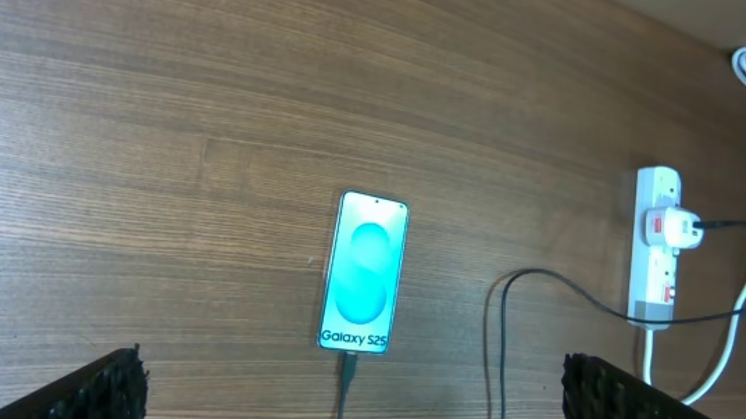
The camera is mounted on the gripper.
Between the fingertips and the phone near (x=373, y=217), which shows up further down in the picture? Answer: The fingertips
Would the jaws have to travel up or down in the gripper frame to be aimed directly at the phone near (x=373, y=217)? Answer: Down
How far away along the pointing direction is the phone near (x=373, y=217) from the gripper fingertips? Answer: About 31.1cm
